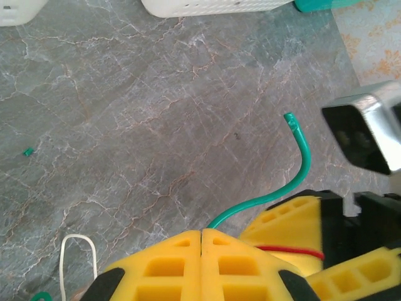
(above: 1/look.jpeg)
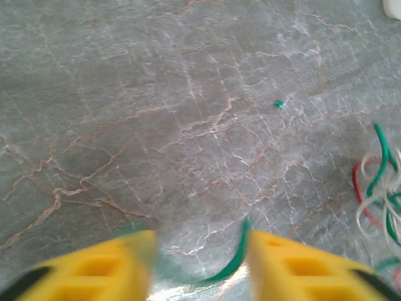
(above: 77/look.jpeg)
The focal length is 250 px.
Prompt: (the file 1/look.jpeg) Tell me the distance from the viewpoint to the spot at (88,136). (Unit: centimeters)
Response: It's roughly 16.8 centimetres from the lens.

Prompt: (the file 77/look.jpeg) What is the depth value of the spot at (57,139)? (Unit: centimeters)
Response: 11.6 centimetres.

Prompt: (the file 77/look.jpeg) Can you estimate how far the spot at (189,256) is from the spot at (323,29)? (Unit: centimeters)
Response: About 18.8 centimetres, straight-line.

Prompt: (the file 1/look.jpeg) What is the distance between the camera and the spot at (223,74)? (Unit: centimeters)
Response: It's roughly 25.4 centimetres from the lens.

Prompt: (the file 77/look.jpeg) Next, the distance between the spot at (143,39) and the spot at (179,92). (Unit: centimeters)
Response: About 3.5 centimetres apart.

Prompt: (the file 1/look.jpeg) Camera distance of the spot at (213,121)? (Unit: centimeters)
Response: Approximately 23.4 centimetres.

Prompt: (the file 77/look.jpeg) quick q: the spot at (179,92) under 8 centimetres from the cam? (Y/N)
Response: N.

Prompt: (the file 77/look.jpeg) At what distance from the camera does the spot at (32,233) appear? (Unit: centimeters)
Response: I'd say 11.0 centimetres.

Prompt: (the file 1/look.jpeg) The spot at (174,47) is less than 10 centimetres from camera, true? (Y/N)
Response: N.

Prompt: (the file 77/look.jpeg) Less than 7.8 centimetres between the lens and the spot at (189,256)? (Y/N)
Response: N.

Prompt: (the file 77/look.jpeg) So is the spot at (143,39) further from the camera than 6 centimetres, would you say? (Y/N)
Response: Y.

